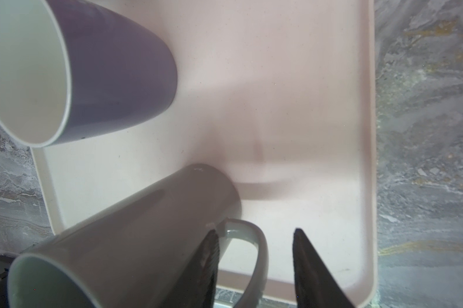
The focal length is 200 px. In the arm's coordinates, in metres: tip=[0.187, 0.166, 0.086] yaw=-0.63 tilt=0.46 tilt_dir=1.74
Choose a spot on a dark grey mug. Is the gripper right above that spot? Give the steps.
Dark grey mug: at (115, 262)
Where the gripper would land: (282, 180)
Error right in the picture ≈ -0.052 m
Error up in the picture ≈ -0.002 m
Picture right, in the arm's axes = (cos(yaw), sin(yaw)) = (cos(-0.63), sin(-0.63)) = (0.808, -0.589)
Picture up, in the arm's axes = (-sin(yaw), cos(yaw)) = (0.589, 0.808)
Move = error right · picture right + error up · picture up = -0.052 · (0.808, -0.589) + (-0.002) · (0.589, 0.808) = (-0.043, 0.029) m
Target = tip + move = (0.187, 0.166) + (-0.043, 0.029) = (0.144, 0.195) m
Distance to move = √((-0.043)² + 0.029²) = 0.052 m
Lined up (within 0.02 m)? 0.052 ≥ 0.02, so no
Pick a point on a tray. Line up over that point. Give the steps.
Tray: at (263, 25)
Where the gripper would land: (282, 180)
Error right in the picture ≈ -0.015 m
Error up in the picture ≈ 0.113 m
Picture right, in the arm's axes = (cos(yaw), sin(yaw)) = (cos(-0.63), sin(-0.63)) = (0.808, -0.589)
Picture up, in the arm's axes = (-sin(yaw), cos(yaw)) = (0.589, 0.808)
Move = error right · picture right + error up · picture up = -0.015 · (0.808, -0.589) + 0.113 · (0.589, 0.808) = (0.054, 0.100) m
Target = tip + move = (0.187, 0.166) + (0.054, 0.100) = (0.241, 0.266) m
Distance to move = √(0.054² + 0.100²) = 0.114 m
Lined up already (within 0.02 m)? 0.114 ≥ 0.02, so no
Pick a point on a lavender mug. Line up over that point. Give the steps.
Lavender mug: at (76, 73)
Where the gripper would land: (282, 180)
Error right in the picture ≈ -0.089 m
Error up in the picture ≈ 0.075 m
Picture right, in the arm's axes = (cos(yaw), sin(yaw)) = (cos(-0.63), sin(-0.63)) = (0.808, -0.589)
Picture up, in the arm's axes = (-sin(yaw), cos(yaw)) = (0.589, 0.808)
Move = error right · picture right + error up · picture up = -0.089 · (0.808, -0.589) + 0.075 · (0.589, 0.808) = (-0.028, 0.113) m
Target = tip + move = (0.187, 0.166) + (-0.028, 0.113) = (0.159, 0.279) m
Distance to move = √((-0.028)² + 0.113²) = 0.116 m
Lined up already (within 0.02 m)? 0.116 ≥ 0.02, so no
